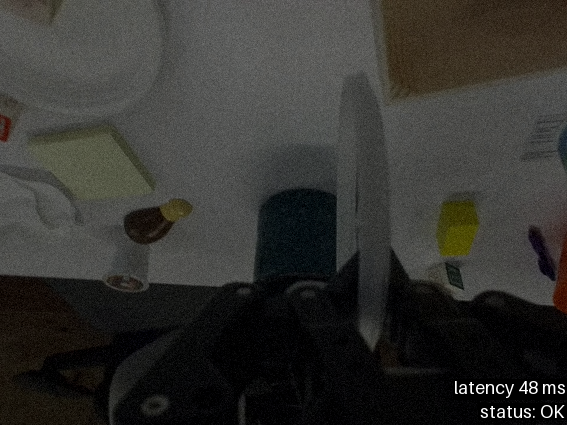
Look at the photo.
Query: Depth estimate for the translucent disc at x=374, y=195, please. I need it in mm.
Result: 134 mm
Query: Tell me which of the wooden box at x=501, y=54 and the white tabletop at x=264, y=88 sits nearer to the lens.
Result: the wooden box
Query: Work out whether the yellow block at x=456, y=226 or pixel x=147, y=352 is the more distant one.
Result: pixel x=147, y=352
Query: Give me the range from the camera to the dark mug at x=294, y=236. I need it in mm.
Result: 382 mm
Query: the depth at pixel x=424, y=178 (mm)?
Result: 422 mm
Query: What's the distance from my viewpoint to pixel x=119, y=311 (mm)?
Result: 1301 mm
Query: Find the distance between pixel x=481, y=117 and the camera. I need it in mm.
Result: 352 mm
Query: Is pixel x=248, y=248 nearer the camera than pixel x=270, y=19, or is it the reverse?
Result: pixel x=270, y=19
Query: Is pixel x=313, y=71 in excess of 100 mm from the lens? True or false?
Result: true
